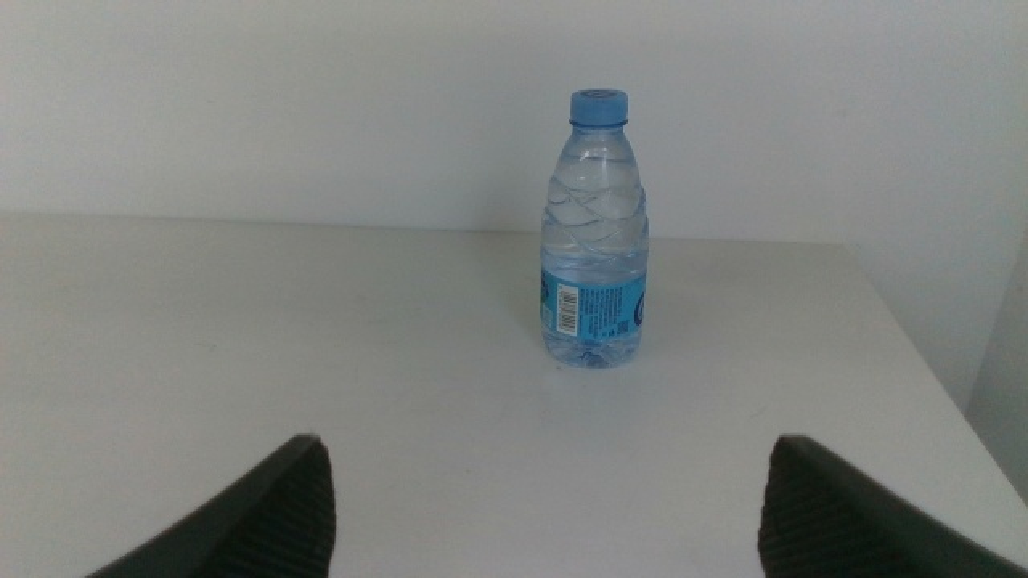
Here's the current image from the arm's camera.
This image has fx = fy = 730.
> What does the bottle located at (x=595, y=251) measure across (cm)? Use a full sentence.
The span of the bottle located at (x=595, y=251) from edge to edge is 6 centimeters.
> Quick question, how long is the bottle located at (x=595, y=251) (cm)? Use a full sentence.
The span of the bottle located at (x=595, y=251) along its longest direction is 16 centimeters.
